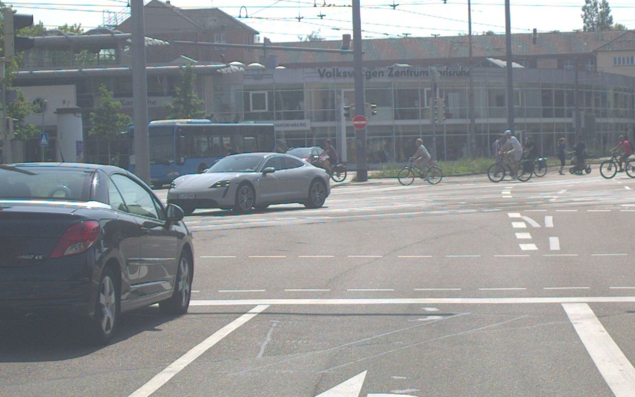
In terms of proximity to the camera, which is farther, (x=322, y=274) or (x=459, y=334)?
(x=322, y=274)

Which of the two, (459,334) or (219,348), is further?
(459,334)

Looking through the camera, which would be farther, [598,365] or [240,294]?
[240,294]

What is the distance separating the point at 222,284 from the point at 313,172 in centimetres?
2155

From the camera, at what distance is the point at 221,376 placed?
36.5 feet

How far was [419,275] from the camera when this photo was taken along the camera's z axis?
19.9m

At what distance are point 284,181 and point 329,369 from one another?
91.4 feet

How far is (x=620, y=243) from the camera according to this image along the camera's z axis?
26.4m

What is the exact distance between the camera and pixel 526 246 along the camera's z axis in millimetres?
25780

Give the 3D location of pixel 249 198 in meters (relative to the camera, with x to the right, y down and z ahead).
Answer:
(-1.56, 0.00, 38.27)

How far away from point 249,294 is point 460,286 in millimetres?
2481

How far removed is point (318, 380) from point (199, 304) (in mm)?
4441

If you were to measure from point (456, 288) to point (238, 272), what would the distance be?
3.46 meters

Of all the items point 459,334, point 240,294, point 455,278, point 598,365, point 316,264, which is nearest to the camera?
point 598,365

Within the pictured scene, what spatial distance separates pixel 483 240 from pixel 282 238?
11.5 ft

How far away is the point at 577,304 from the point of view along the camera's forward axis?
16.1 m

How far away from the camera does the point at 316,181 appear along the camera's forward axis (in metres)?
40.2

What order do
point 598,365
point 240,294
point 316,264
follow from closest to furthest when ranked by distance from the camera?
point 598,365, point 240,294, point 316,264

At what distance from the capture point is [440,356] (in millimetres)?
11857

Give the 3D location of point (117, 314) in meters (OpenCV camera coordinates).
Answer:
(-1.52, 0.88, 12.63)

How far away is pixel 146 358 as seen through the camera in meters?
12.0

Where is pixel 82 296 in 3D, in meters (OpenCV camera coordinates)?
(-1.74, 0.72, 12.21)

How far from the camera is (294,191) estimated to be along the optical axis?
39550 mm
